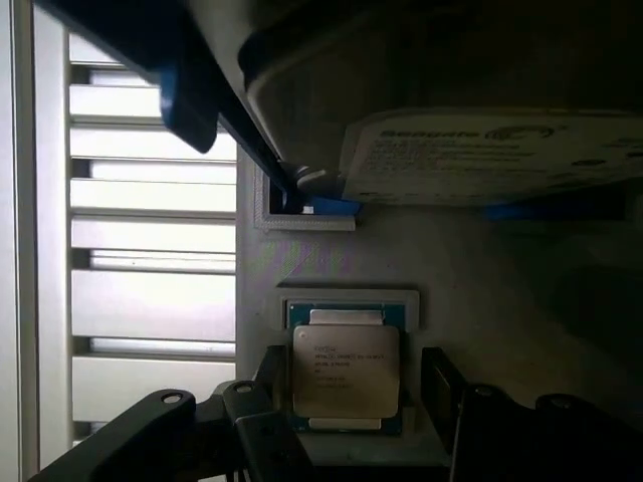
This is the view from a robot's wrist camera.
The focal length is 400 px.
The distance from the cpu @ 343,370 to the point at 61,28 is 18.7cm.
By my estimate, the point at 27,302 is 17.8cm from the camera.
The point at 425,91 is at a depth of 3.9cm.
The direct distance between the point at 320,282 and the point at 128,400 works out to 10.5cm.
Taking depth into account, the point at 365,311 and the point at 165,285 are 8.9cm apart.
